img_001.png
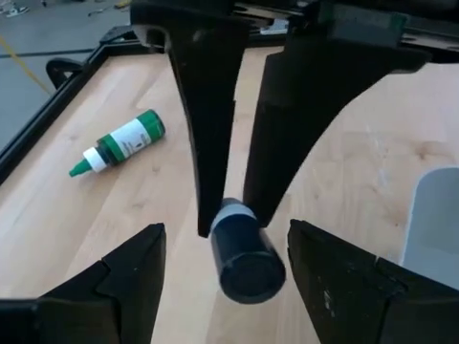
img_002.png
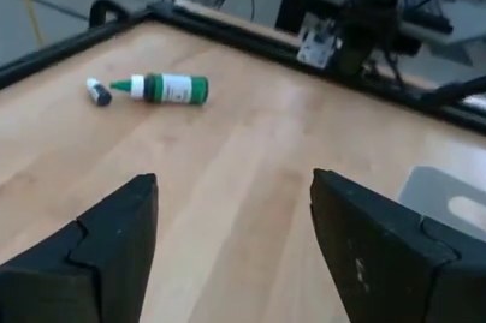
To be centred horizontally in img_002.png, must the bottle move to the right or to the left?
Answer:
right
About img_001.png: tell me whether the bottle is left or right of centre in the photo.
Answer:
left
